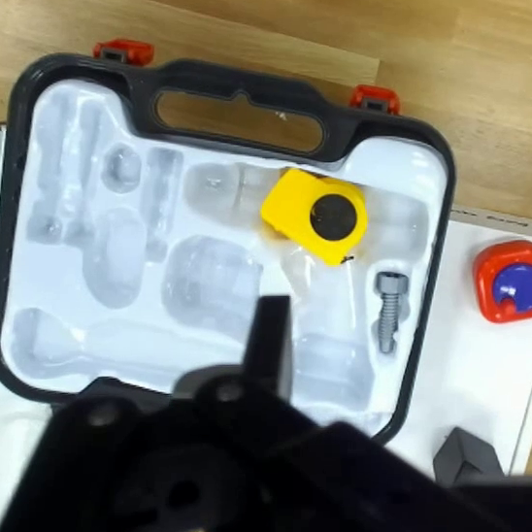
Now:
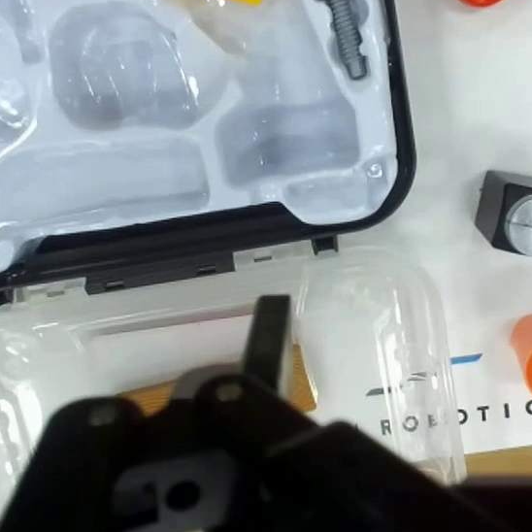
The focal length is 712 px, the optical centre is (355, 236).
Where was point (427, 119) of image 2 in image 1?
[424, 372]
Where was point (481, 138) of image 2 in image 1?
[458, 400]
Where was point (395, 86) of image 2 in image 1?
[410, 363]
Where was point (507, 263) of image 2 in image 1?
hidden
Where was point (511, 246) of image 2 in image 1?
hidden
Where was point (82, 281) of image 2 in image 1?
hidden
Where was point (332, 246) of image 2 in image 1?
hidden
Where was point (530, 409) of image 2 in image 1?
out of view
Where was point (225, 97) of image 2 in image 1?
hidden
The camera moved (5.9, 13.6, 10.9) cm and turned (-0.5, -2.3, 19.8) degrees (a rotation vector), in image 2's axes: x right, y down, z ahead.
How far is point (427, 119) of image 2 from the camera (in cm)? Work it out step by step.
Match in image 1: (424, 372)
Lens distortion: small
With the camera's turn undone = (424, 372) rotated by (0.5, 2.3, -19.8) degrees = (494, 330)
Disparity in y = 330 - 119 = 211 px
Pixels from centre = 330 - 236 = 94 px
Depth = (focal length * move down - pixels from centre * move ahead) / disparity = (712 * 13.6 - 94 * 10.9) / 211 = (9683.2 - 1024.6) / 211 = 8658.6 / 211 = 41.0 cm
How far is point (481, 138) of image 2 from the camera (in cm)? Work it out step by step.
Match in image 1: (458, 400)
Lens distortion: small
With the camera's turn undone = (458, 400) rotated by (0.5, 2.3, -19.8) degrees = (535, 345)
Disparity in y = 345 - 138 = 207 px
Pixels from centre = 345 - 236 = 109 px
Depth = (focal length * move down - pixels from centre * move ahead) / disparity = (712 * 13.6 - 109 * 10.9) / 207 = (9683.2 - 1188.1) / 207 = 8495.1 / 207 = 41.0 cm
